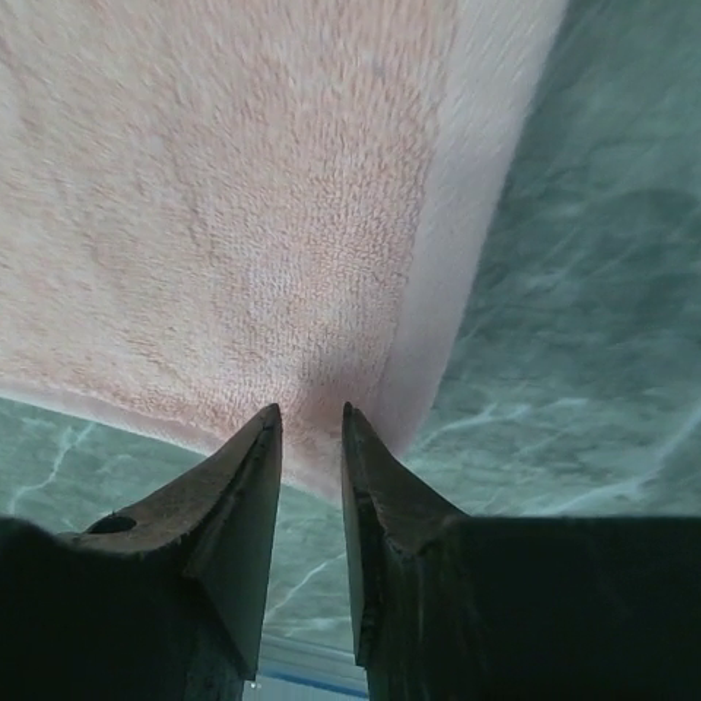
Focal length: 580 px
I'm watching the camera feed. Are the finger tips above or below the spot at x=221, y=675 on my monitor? above
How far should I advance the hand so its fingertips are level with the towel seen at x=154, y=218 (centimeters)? about 3.1 centimeters
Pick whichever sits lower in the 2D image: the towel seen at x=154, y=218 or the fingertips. the fingertips
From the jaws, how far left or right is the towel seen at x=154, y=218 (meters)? left: 0.037 meters
